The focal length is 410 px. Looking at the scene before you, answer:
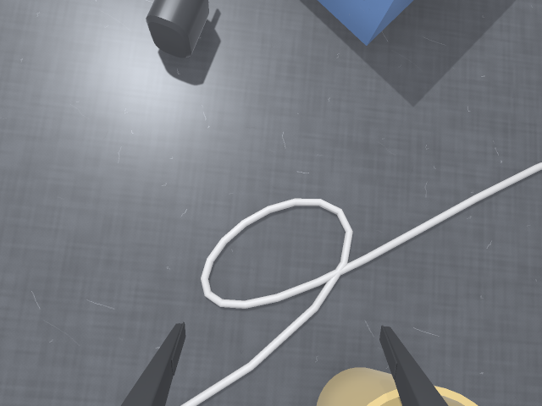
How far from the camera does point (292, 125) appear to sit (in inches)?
10.40

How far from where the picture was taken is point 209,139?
0.26m

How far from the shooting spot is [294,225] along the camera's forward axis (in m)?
0.25

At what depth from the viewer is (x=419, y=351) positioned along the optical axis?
0.815ft

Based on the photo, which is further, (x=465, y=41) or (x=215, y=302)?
(x=465, y=41)

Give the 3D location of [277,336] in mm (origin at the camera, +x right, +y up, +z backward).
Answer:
(4, -79, -242)

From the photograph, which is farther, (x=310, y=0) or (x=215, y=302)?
(x=310, y=0)

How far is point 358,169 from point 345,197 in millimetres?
21

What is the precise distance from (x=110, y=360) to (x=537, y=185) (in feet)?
0.95

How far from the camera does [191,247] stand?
246 mm

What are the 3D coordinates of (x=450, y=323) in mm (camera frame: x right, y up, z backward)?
(111, -75, -253)

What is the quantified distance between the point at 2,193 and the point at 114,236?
0.230 feet

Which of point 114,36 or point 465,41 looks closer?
point 114,36

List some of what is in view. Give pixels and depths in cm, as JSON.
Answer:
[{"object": "plug", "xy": [177, 24], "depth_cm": 22.9}]

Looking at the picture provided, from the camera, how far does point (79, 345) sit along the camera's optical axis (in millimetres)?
231

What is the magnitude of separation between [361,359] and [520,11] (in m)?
0.27

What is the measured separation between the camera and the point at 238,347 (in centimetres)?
23.9

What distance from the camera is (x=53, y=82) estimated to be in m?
0.25
